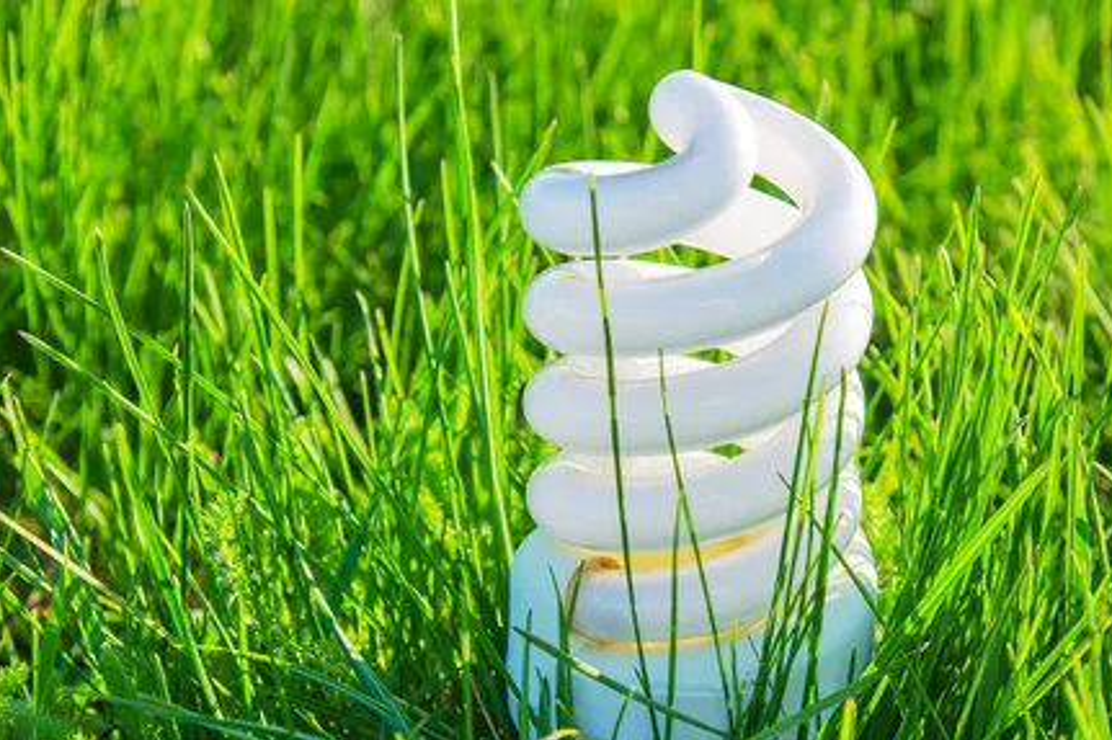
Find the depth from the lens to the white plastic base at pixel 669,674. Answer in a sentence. The distance between the lens and the white plastic base at pixel 669,674 is 41.0 centimetres.
